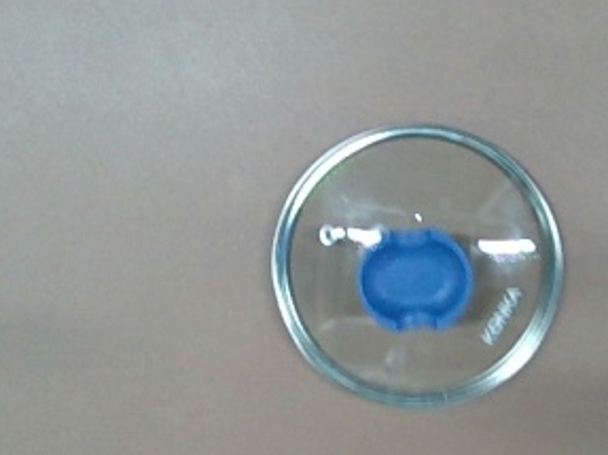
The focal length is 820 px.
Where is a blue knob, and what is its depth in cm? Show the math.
Position in the image: (414, 280)
Edges: (358, 282), (470, 277)
Size in pixels = √((470 − 358)² + (282 − 277)²) = 112 px
Real size ≈ 6.1 cm
Distance from the camera = focal length × real size ÷ size in pixels = 820 × 6.1 ÷ 112 = 44.7 cm
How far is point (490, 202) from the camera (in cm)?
49.3
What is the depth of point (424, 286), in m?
0.445
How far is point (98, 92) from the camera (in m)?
0.502
